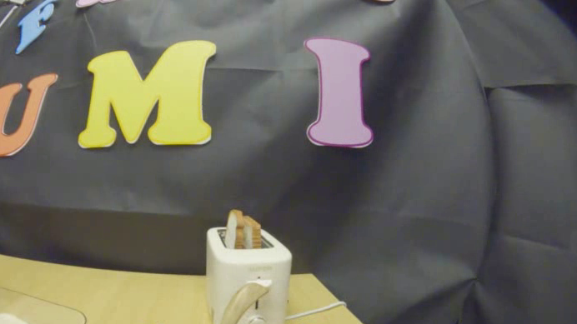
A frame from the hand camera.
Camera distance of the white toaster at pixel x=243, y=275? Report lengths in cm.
34 centimetres

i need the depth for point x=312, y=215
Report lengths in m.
0.62 metres

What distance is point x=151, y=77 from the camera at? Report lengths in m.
0.59 metres

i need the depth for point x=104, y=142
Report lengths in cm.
55 centimetres

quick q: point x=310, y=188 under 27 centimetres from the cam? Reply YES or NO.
NO

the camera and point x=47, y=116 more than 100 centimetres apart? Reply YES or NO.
NO

